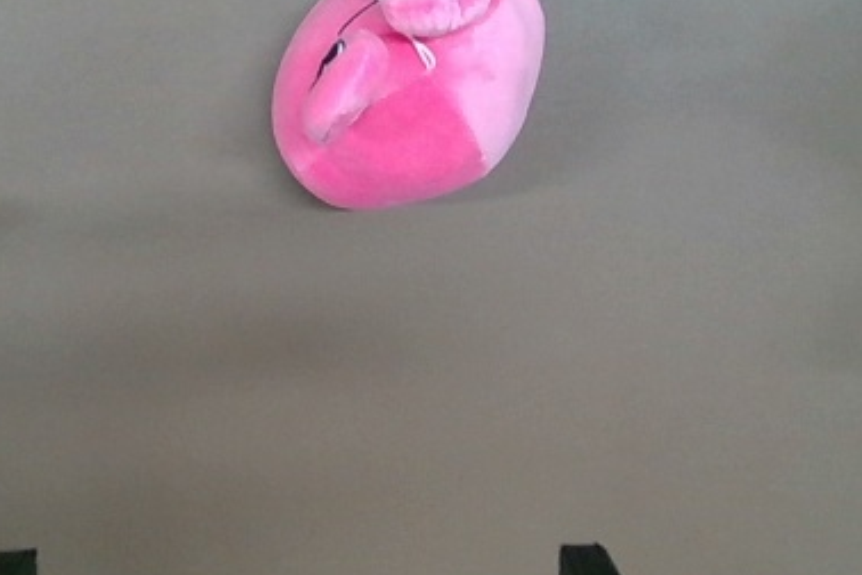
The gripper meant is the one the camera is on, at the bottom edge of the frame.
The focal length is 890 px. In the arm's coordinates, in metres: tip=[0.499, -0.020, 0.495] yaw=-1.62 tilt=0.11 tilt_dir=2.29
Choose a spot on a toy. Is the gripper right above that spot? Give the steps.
Toy: pixel (407, 76)
Where the gripper would land: (388, 206)
Gap right in the picture ≈ 0.014 m
Gap up in the picture ≈ 0.084 m
Picture right, in the arm's axes = (cos(yaw), sin(yaw)) = (cos(-1.62), sin(-1.62)) = (-0.049, -0.999)
Picture up, in the arm's axes = (-sin(yaw), cos(yaw)) = (0.999, -0.049)
Move = gap right · picture right + gap up · picture up = 0.014 · (-0.049, -0.999) + 0.084 · (0.999, -0.049) = (0.083, -0.018) m
Target = tip + move = (0.499, -0.020) + (0.083, -0.018) = (0.582, -0.038) m
Distance to move = √(0.083² + (-0.018)²) = 0.085 m
Lined up (within 0.02 m)? 0.085 ≥ 0.02, so no
